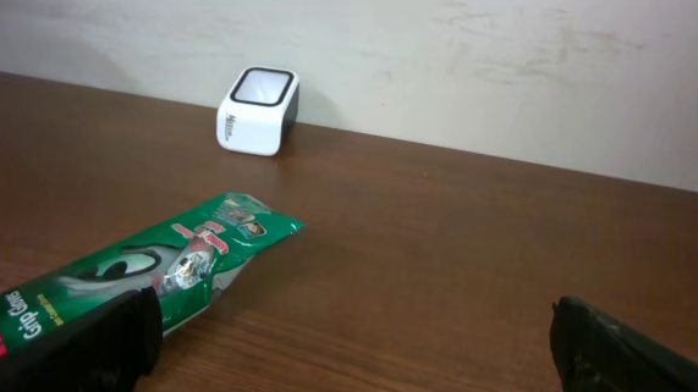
1. Where's the green packet seen at (223, 235) relative to the claw, left or right?
left
2. What's the approach-axis offset to the green packet seen at (223, 235) from the fingertips? (Unit: inches)
~7.8 in
